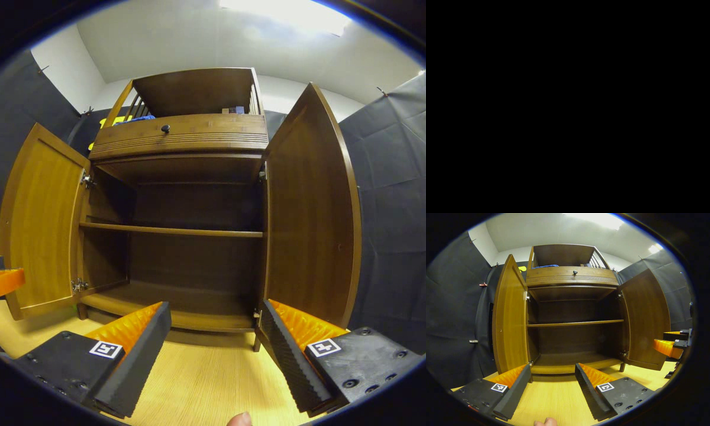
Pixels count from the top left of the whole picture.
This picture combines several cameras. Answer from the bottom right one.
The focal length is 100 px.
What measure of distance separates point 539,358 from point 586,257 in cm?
117.6

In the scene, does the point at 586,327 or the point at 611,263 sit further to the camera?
the point at 611,263

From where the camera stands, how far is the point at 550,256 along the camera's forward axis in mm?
751

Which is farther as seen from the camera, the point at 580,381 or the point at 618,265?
the point at 618,265

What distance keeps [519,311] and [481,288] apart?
915 millimetres

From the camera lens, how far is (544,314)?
30.76 inches

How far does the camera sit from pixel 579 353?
806mm

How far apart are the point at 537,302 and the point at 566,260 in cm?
61.5

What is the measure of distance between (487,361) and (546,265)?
1159 millimetres

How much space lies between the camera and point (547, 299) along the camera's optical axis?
73.3 cm

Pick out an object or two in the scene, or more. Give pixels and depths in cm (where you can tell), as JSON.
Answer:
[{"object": "light wooden floor", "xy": [552, 402]}, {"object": "small dark knob", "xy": [574, 272], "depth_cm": 47.7}, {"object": "bottom board", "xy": [570, 361], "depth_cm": 62.1}]

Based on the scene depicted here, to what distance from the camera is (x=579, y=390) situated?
34.8 cm

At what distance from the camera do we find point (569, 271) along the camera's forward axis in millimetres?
498

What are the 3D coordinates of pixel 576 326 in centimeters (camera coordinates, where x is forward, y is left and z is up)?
(81.6, -7.7, -7.4)

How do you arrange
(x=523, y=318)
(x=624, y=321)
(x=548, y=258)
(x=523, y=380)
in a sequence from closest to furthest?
(x=523, y=380) → (x=523, y=318) → (x=624, y=321) → (x=548, y=258)

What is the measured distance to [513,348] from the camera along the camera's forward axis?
0.245 m

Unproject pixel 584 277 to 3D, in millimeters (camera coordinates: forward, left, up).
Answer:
(499, -109, 279)

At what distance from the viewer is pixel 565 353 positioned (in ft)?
2.597
